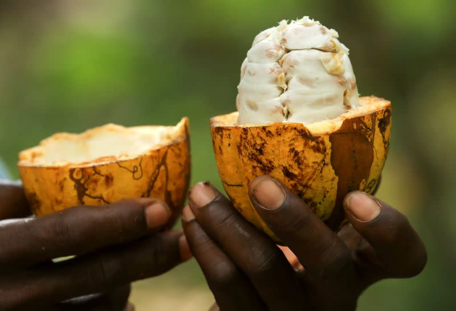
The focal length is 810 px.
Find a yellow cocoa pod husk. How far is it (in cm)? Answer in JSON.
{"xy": [304, 158], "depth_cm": 34.5}
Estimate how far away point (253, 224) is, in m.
0.378
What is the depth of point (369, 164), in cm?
36.1
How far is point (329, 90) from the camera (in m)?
0.359
